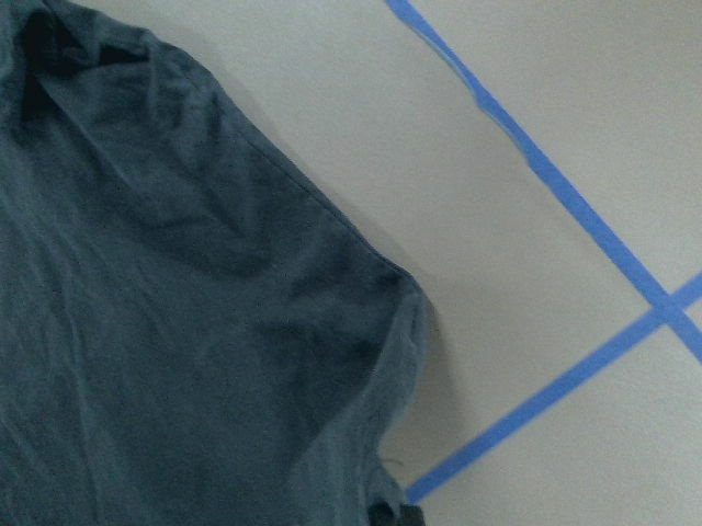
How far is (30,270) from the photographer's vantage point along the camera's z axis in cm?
33.1

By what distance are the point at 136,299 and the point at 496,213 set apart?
8.81 inches

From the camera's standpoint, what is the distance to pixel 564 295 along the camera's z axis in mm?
271

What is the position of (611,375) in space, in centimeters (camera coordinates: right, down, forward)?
(13.7, 6.0, 26.8)

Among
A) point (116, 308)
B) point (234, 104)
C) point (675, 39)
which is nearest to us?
point (675, 39)

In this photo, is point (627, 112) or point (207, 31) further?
point (207, 31)

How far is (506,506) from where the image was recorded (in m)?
0.283

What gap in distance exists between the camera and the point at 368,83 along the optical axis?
0.287 metres

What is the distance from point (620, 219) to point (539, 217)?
4.0 cm

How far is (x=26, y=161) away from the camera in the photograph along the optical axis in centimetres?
32.4

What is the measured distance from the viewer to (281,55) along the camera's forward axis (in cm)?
29.6

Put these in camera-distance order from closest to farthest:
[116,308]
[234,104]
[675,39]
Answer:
[675,39], [234,104], [116,308]

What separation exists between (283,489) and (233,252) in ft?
0.469

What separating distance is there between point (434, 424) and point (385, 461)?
0.122 feet

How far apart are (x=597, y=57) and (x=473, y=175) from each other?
0.086 m

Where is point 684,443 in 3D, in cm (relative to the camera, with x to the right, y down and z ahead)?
(17.3, 9.5, 26.2)

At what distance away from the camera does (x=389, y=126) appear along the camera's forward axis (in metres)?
0.285

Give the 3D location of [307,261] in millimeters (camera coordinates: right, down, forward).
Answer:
(-26, 0, 293)

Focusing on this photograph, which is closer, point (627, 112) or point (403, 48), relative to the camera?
point (627, 112)

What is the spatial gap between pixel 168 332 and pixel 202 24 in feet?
0.618

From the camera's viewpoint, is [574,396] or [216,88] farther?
[216,88]

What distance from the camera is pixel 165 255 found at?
1.024ft

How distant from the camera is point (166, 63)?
11.91 inches
